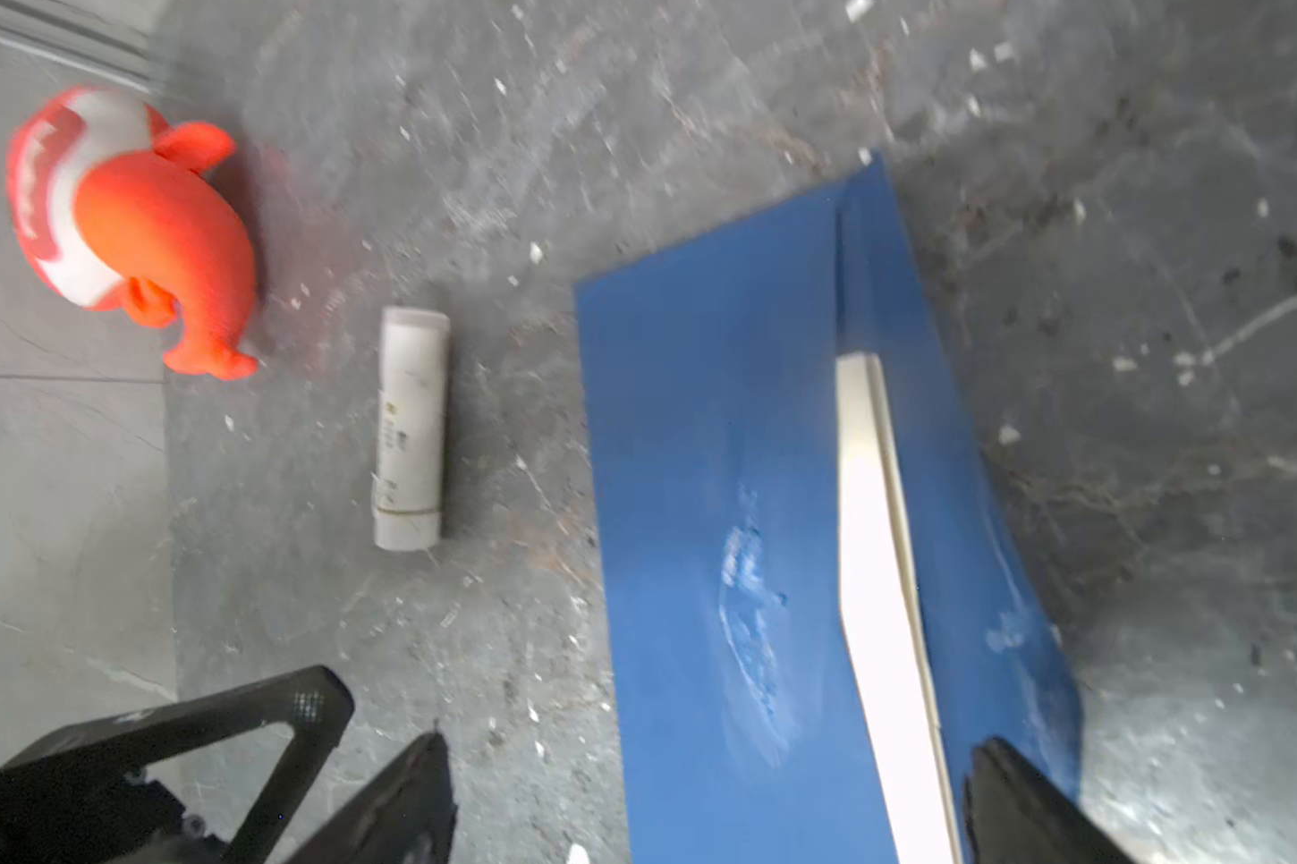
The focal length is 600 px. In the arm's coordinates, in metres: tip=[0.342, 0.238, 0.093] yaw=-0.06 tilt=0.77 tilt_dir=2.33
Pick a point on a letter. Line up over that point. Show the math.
Letter: at (885, 625)
Spot straight below the gripper: (880, 628)
Offset right in the image ~ 0.002 m
Offset up in the image ~ 0.001 m
Image right, in the arm's axes = (cos(yaw), sin(yaw)) = (cos(-0.06), sin(-0.06)) = (0.998, -0.060)
Image up, in the arm's axes = (-sin(yaw), cos(yaw)) = (0.060, 0.998)
Move = offset right * image right + offset up * image up = 0.002 * (0.998, -0.060) + 0.001 * (0.060, 0.998) = (0.002, 0.001) m
New position = tip + move = (0.342, 0.238) + (0.002, 0.001) = (0.344, 0.239) m
Length of the move = sqrt(0.002**2 + 0.001**2) = 0.002 m
Lined up before moving (within 0.02 m)? 0.002 < 0.02, so yes
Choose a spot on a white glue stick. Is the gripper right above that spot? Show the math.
White glue stick: at (411, 430)
Spot straight below the gripper: (880, 628)
Offset right in the image ~ -0.192 m
Offset up in the image ~ 0.052 m
Image right, in the arm's axes = (cos(yaw), sin(yaw)) = (cos(-0.06), sin(-0.06)) = (0.998, -0.060)
Image up, in the arm's axes = (-sin(yaw), cos(yaw)) = (0.060, 0.998)
Move = offset right * image right + offset up * image up = -0.192 * (0.998, -0.060) + 0.052 * (0.060, 0.998) = (-0.188, 0.063) m
New position = tip + move = (0.342, 0.238) + (-0.188, 0.063) = (0.154, 0.301) m
Length of the move = sqrt((-0.188)**2 + 0.063**2) = 0.198 m
Lined up (within 0.02 m)? 0.198 >= 0.02, so no
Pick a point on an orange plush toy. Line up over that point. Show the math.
Orange plush toy: at (142, 224)
Spot straight below the gripper: (880, 628)
Offset right in the image ~ -0.413 m
Offset up in the image ~ 0.167 m
Image right, in the arm's axes = (cos(yaw), sin(yaw)) = (cos(-0.06), sin(-0.06)) = (0.998, -0.060)
Image up, in the arm's axes = (-sin(yaw), cos(yaw)) = (0.060, 0.998)
Move = offset right * image right + offset up * image up = -0.413 * (0.998, -0.060) + 0.167 * (0.060, 0.998) = (-0.402, 0.191) m
New position = tip + move = (0.342, 0.238) + (-0.402, 0.191) = (-0.060, 0.429) m
Length of the move = sqrt((-0.402)**2 + 0.191**2) = 0.445 m
Lined up before moving (within 0.02 m)? 0.445 >= 0.02, so no
